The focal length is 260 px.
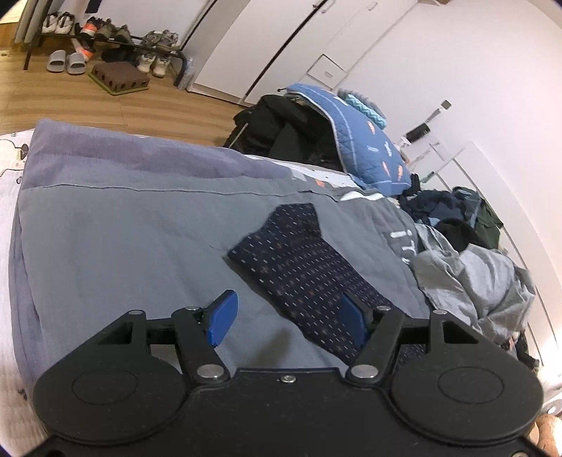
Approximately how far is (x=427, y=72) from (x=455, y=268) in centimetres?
186.1

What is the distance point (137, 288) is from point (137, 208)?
0.07 meters

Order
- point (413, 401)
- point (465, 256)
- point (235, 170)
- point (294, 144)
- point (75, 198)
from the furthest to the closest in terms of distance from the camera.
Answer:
point (294, 144)
point (465, 256)
point (235, 170)
point (75, 198)
point (413, 401)

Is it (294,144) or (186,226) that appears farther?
(294,144)

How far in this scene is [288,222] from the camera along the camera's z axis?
25.2 cm

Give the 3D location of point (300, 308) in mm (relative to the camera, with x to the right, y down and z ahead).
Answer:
(10, 62, 208)

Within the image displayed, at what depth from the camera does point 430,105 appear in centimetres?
154.9

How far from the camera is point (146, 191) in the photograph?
189 millimetres

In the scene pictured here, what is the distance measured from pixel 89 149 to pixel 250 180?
170 millimetres

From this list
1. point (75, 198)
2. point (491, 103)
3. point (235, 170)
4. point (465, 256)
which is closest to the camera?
point (75, 198)

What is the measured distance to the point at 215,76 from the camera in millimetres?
1331

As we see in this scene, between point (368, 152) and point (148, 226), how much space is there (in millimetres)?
631

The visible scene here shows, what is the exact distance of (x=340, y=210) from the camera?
0.39 m

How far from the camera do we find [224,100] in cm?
152.7

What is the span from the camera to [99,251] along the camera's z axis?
0.455ft

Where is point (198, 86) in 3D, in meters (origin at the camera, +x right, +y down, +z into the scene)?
(-0.541, -0.876, 1.340)

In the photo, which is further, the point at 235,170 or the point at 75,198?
the point at 235,170

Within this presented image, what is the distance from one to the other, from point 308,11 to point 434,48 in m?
1.04

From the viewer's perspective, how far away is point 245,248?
20.8 cm

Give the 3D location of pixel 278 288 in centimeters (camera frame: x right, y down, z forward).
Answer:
(-0.8, 4.4, 20.5)

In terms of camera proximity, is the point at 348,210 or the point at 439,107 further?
the point at 439,107

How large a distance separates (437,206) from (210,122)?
1.17 meters

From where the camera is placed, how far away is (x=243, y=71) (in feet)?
4.60
